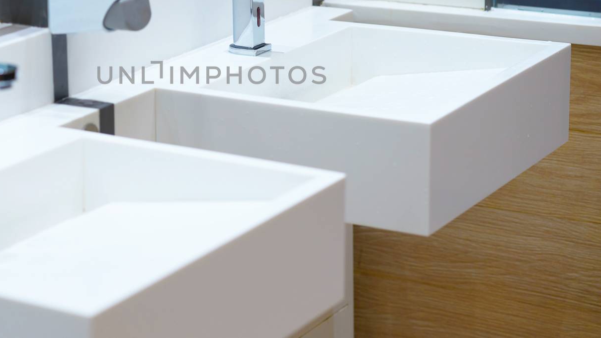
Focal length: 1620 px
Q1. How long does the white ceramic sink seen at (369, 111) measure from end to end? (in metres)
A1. about 0.64 m

